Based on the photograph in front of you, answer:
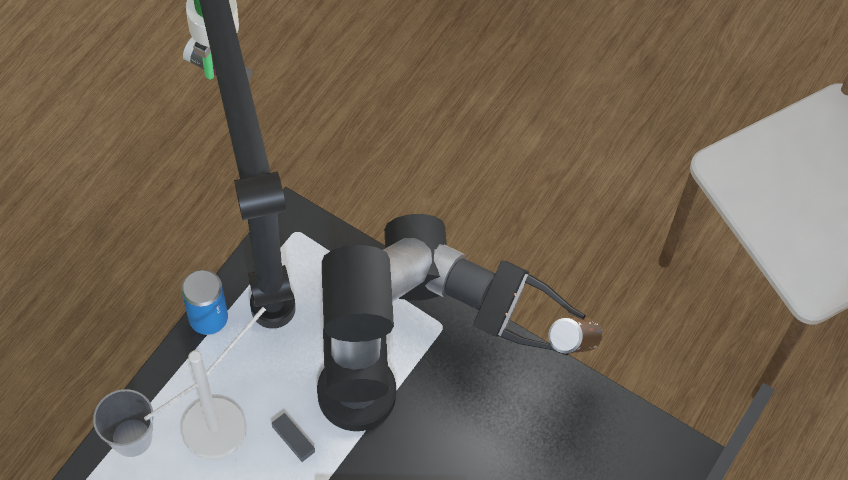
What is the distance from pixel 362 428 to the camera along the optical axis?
255.5 centimetres

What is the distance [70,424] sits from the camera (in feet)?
11.346

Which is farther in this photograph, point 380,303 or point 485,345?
point 485,345

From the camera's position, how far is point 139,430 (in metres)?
2.418

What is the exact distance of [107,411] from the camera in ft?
7.792

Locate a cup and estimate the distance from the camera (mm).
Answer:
(124, 422), 2424 mm

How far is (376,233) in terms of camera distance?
369.3cm

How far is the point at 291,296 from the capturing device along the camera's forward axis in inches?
101.28

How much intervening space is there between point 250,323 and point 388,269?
0.847ft

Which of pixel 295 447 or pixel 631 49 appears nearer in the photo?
pixel 295 447

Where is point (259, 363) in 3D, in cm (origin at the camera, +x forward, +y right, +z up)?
(261.9, -27.3, -20.5)

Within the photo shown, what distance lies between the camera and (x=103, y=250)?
365.5 cm

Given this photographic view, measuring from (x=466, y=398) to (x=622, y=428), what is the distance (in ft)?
0.854

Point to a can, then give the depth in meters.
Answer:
(575, 335), 2.364 meters

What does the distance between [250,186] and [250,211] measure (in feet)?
0.114

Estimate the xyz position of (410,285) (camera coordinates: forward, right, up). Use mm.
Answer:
(2378, -20, -69)

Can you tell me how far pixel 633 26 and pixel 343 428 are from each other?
1.779m

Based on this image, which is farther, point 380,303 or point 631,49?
point 631,49

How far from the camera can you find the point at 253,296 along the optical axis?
2553 mm
